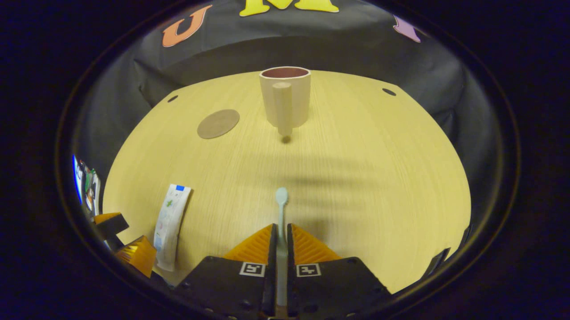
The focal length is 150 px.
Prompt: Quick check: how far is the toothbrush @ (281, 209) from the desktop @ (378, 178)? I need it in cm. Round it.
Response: about 15 cm

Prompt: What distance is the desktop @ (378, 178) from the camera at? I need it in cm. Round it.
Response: about 17 cm

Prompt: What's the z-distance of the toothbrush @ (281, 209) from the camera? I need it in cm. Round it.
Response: about 16 cm

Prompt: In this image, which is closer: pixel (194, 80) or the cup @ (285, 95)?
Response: the cup @ (285, 95)

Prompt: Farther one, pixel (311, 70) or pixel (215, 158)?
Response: pixel (311, 70)

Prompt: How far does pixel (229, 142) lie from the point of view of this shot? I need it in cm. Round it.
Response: about 22 cm

